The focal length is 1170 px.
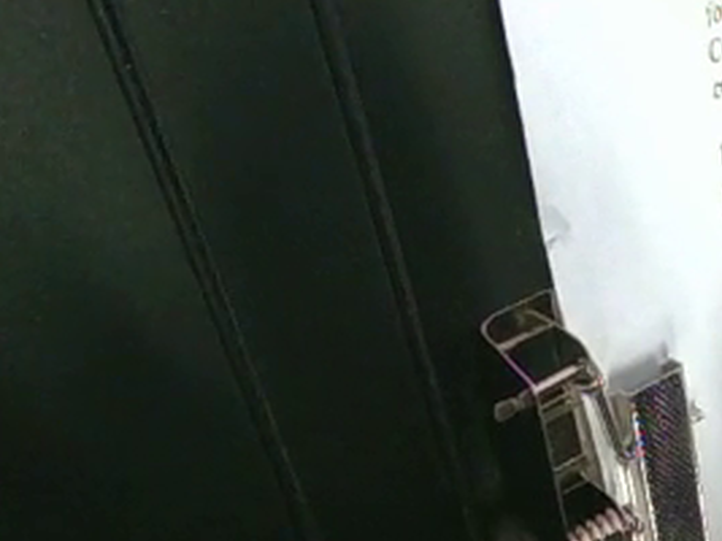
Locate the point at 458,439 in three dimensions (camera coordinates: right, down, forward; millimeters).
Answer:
(12, 20, 135)

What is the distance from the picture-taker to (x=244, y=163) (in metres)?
0.114

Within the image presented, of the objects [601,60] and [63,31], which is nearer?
[63,31]

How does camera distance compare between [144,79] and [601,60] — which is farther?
[601,60]

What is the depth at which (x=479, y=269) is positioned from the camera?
5.14 inches

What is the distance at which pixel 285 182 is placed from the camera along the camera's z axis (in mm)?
117

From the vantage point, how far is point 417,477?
0.134m

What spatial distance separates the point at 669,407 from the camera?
148 millimetres

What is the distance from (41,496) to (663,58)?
0.082 m

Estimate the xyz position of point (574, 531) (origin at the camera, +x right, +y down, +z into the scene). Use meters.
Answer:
(0.027, 0.033, 0.142)

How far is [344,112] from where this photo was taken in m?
0.119

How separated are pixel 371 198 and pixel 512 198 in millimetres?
17

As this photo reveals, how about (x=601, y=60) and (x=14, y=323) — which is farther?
(x=601, y=60)

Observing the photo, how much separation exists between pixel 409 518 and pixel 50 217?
53 mm

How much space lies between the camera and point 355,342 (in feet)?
0.411

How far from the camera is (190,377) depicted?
0.117 m

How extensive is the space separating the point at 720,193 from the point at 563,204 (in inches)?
0.98

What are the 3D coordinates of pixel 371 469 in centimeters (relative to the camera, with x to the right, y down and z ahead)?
(0.1, 2.2, 13.0)

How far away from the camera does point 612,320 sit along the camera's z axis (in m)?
0.142

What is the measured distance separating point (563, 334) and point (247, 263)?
0.040m
